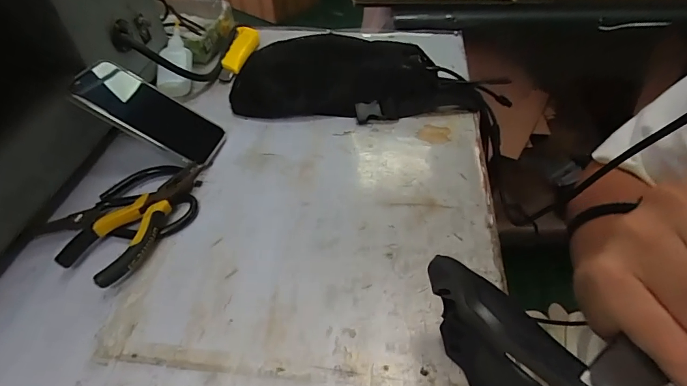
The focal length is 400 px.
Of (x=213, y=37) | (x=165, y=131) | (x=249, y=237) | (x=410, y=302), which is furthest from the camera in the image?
(x=213, y=37)

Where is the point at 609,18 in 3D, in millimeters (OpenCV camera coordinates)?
(508, -332, 758)

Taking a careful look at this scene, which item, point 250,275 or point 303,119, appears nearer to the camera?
point 250,275

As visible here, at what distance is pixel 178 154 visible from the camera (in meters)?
0.46

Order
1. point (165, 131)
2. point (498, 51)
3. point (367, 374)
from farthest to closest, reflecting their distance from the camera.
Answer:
1. point (498, 51)
2. point (165, 131)
3. point (367, 374)

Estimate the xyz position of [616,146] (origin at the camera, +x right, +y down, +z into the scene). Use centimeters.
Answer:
(25.9, -4.4, 37.7)

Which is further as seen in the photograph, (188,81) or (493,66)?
(493,66)

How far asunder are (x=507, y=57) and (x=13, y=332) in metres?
0.86

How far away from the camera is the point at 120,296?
14.13 inches

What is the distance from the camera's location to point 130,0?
1.782 ft

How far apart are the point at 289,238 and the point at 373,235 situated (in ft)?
0.28

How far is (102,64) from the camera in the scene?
0.45 meters

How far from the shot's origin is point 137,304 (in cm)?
35.1

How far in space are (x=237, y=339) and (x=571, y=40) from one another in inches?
32.11

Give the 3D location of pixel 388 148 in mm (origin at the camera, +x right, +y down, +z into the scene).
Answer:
(55, -54, 486)

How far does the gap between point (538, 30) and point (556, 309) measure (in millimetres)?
541

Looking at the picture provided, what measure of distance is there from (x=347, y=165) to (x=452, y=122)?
16.2 centimetres

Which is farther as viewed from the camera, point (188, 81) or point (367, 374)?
point (188, 81)

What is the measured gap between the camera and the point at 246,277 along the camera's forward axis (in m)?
0.37

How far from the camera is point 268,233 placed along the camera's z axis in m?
0.40

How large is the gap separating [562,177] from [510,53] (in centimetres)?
62.4

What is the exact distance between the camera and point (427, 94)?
21.75 inches

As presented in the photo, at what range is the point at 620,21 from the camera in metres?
0.76
